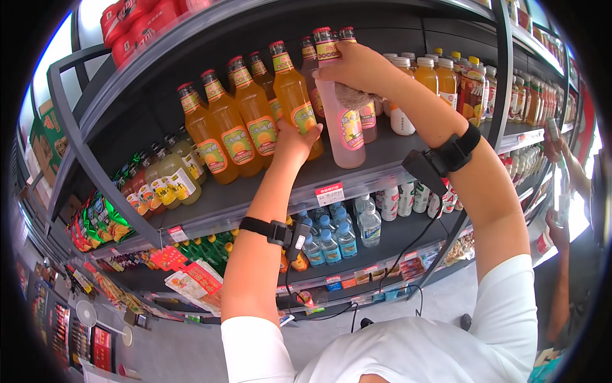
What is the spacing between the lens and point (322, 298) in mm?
910

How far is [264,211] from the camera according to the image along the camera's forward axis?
29.6 centimetres

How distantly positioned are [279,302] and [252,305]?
695 mm

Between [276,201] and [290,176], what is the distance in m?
0.050

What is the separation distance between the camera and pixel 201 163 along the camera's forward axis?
494mm

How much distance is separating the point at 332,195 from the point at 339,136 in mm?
109

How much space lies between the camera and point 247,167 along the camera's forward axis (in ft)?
1.473

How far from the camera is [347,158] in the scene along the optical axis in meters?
0.370

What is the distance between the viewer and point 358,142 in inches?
13.38

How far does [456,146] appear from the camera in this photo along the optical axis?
169 millimetres

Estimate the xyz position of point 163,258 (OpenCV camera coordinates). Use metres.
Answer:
(-0.390, 0.160, 0.401)

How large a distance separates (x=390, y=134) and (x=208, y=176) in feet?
1.654

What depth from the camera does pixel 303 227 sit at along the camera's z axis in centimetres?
33.5

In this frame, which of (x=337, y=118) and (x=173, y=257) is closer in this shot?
(x=337, y=118)

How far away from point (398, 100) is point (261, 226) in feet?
0.834

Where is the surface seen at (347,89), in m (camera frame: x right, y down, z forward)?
(0.052, -0.145, 0.228)

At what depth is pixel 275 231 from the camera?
0.294 m

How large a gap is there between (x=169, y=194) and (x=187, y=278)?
9.97 inches

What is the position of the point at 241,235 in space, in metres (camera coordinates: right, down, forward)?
(-0.103, 0.054, 0.281)
